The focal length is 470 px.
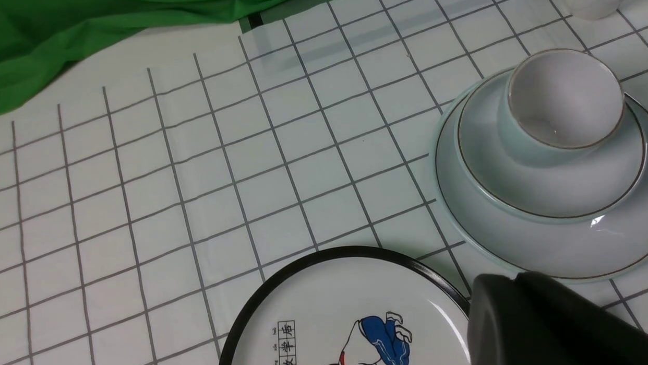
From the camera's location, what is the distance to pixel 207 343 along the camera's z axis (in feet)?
1.164

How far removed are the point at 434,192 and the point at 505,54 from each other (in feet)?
0.530

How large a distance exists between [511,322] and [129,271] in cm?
35.5

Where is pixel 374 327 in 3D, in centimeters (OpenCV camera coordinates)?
(3.6, 10.5, 33.9)

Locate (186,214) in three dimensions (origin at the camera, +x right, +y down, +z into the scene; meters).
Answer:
(-0.117, 0.027, 0.402)

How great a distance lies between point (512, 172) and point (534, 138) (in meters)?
0.080

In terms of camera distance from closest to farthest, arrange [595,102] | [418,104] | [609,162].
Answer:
[595,102] → [609,162] → [418,104]

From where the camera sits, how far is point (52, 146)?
44.7cm

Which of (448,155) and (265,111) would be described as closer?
(448,155)

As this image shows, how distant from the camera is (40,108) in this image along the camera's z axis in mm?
467

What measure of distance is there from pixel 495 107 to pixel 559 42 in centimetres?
12.1

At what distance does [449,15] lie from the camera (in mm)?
454

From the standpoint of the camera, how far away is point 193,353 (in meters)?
0.353

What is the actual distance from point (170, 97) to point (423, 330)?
311 mm

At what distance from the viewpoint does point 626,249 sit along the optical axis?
333 millimetres

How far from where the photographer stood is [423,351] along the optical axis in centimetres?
32.9

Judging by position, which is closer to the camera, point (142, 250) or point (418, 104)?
point (142, 250)

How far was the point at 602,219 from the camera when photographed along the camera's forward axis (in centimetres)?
34.9

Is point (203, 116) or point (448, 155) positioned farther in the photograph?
point (203, 116)

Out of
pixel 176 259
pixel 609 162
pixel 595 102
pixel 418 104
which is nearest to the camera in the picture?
pixel 595 102

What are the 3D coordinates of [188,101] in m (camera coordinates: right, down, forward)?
(-0.129, -0.077, 0.450)

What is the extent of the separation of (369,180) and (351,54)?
0.133m

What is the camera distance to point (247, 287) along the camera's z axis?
36.9 centimetres
